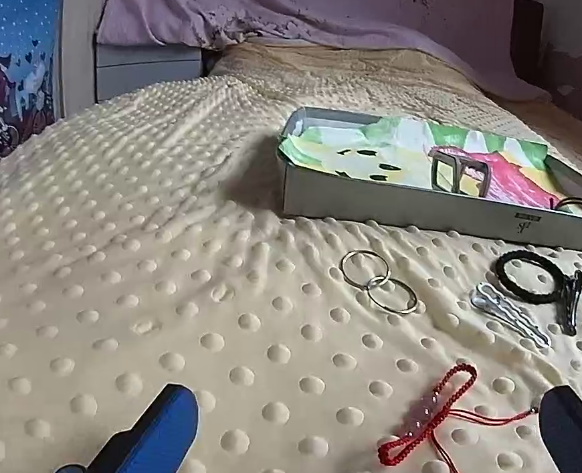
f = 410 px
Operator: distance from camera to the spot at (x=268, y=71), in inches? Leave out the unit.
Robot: 40.0
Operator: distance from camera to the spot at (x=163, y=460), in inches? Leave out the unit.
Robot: 3.4
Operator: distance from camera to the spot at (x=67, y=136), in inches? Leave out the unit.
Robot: 15.2
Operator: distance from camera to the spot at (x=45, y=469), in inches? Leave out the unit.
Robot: 4.3
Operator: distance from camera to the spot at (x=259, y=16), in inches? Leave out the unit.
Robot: 52.2
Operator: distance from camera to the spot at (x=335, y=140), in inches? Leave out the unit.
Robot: 18.0
